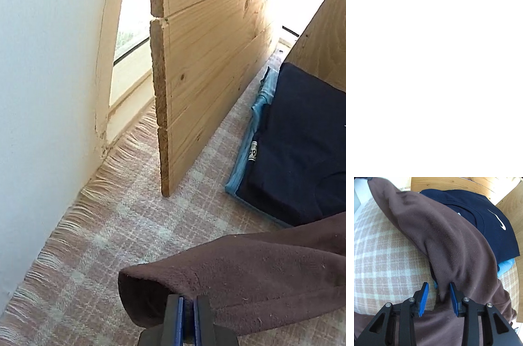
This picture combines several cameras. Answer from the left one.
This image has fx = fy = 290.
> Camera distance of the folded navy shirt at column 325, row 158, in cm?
Roughly 33.3 centimeters from the viewpoint.
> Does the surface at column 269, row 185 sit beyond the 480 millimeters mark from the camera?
no
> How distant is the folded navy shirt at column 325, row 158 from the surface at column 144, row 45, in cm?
Close to 28.1 centimeters.
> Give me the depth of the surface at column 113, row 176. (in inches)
The depth is 11.5 inches.
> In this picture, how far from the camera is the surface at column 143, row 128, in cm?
About 33.7 centimeters.
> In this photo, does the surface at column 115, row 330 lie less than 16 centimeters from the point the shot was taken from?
no
